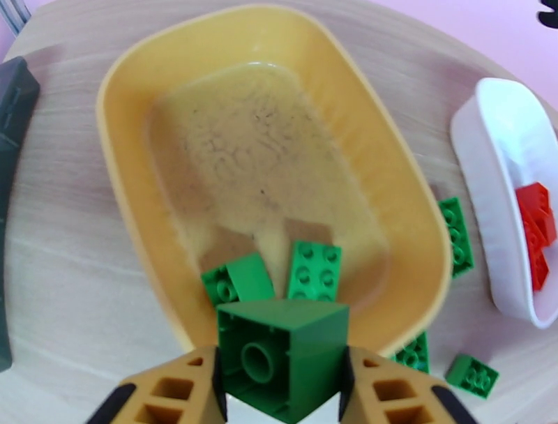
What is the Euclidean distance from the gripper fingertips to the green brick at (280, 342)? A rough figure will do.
~2 cm
